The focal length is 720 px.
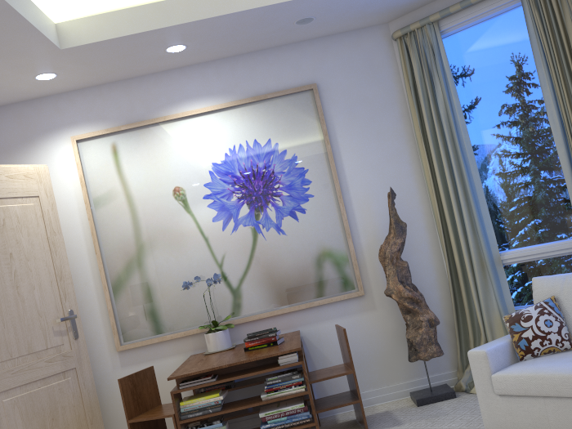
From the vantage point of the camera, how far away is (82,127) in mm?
4920

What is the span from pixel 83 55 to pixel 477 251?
269cm

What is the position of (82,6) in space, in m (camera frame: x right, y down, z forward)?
(-1.16, -1.19, 4.19)

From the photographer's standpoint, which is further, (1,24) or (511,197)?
(511,197)

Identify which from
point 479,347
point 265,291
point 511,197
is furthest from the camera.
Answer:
point 265,291

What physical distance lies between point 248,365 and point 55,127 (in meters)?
2.12

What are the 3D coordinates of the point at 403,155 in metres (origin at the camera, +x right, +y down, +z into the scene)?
(0.80, -0.40, 4.88)

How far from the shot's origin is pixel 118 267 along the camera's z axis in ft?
15.9

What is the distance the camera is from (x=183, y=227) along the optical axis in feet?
16.0

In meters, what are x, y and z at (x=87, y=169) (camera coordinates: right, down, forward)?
(-1.32, -0.30, 4.89)

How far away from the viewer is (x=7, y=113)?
4.93 meters

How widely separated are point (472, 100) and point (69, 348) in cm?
301

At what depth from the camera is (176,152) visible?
4897mm

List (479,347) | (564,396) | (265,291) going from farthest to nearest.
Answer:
(265,291) → (479,347) → (564,396)

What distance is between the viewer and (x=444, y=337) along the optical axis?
15.8ft

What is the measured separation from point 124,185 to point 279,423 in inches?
76.9

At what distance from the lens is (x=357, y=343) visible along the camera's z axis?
15.8 feet

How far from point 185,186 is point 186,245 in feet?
1.29

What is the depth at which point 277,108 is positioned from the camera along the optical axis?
16.1ft

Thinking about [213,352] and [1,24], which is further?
[213,352]

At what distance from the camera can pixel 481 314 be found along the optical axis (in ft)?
15.0

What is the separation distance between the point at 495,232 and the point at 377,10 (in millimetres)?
1618

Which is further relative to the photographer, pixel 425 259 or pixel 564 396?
pixel 425 259
